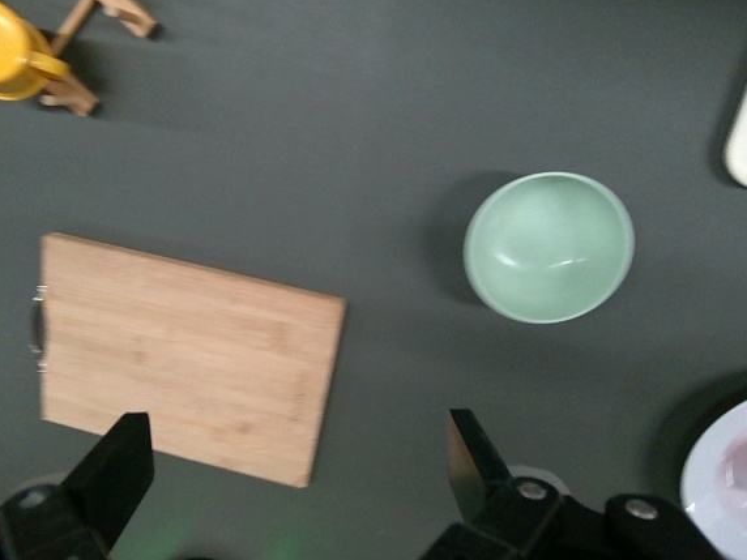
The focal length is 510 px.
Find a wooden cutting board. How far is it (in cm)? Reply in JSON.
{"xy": [222, 354], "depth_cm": 55.1}
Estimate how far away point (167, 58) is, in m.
0.486
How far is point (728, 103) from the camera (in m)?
0.429
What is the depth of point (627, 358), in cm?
50.1
